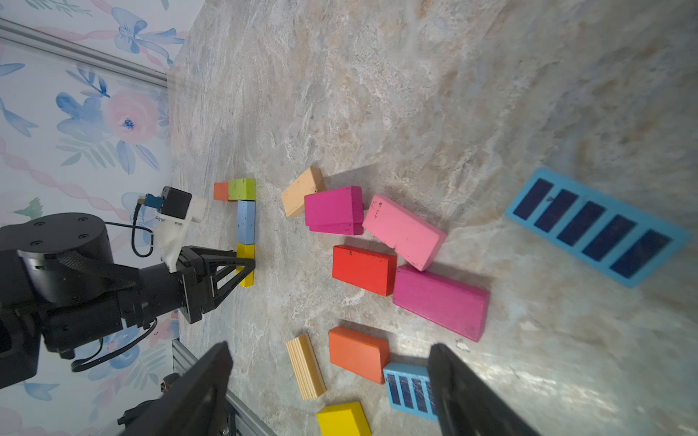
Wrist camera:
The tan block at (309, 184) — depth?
26.1 centimeters
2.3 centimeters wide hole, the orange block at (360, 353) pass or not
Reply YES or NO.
NO
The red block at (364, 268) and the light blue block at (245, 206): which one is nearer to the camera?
The red block
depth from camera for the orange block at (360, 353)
21.8 centimeters
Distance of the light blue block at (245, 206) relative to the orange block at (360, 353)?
24.4 centimeters
